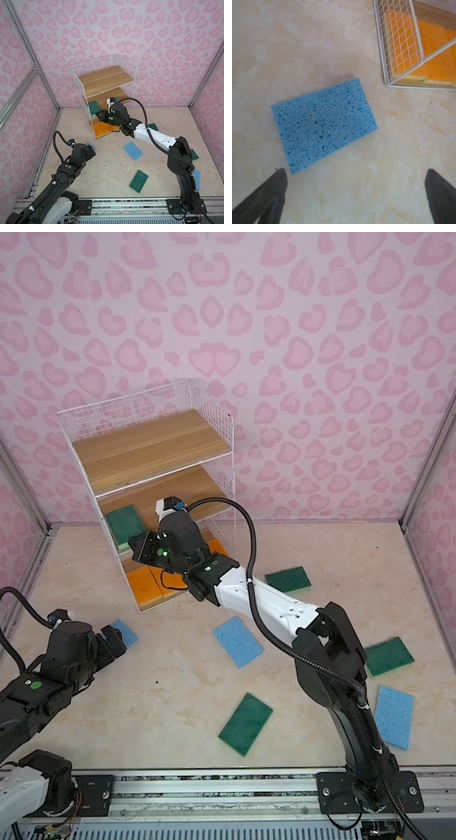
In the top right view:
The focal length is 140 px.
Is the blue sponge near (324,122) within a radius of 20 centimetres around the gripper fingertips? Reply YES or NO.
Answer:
YES.
